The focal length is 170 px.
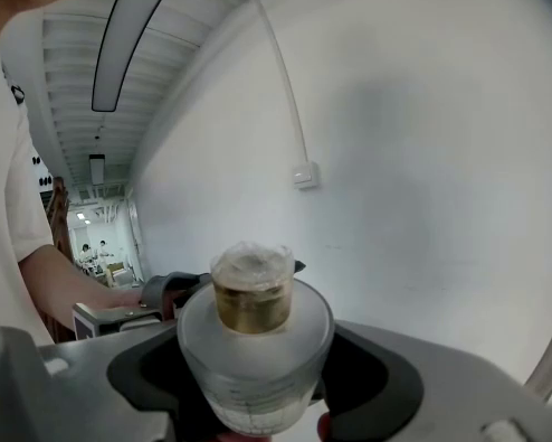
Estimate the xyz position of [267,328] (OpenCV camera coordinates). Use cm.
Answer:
(-0.3, 5.0, 7.0)

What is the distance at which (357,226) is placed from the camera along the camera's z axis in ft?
1.723

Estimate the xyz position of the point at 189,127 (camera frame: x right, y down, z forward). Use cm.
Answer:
(-58.5, -66.6, 101.2)

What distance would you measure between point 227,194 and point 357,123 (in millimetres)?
661

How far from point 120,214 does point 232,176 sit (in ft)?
17.493

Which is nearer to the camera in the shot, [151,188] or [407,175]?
[407,175]

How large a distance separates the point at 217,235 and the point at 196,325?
0.948 meters

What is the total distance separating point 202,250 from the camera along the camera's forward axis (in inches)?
43.28

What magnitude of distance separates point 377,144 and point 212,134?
0.820 m

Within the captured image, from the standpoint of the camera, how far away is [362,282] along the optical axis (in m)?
0.526

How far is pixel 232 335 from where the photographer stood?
6.9cm

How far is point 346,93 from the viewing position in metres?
0.476

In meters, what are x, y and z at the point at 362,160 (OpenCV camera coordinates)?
(0.269, -0.188, 0.490)

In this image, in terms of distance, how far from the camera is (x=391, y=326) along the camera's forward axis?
46.5 centimetres

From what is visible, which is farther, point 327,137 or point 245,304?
point 327,137

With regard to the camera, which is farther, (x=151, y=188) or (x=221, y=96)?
(x=151, y=188)

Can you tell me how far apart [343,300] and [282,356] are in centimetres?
61.1

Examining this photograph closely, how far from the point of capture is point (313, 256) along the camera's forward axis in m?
0.628

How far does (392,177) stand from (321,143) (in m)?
0.254

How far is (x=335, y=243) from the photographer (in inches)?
22.53

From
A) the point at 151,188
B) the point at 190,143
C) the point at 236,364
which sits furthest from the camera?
the point at 151,188

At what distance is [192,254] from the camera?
47.36 inches

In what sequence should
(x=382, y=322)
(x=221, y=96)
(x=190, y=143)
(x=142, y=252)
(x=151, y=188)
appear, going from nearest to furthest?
1. (x=382, y=322)
2. (x=221, y=96)
3. (x=190, y=143)
4. (x=151, y=188)
5. (x=142, y=252)
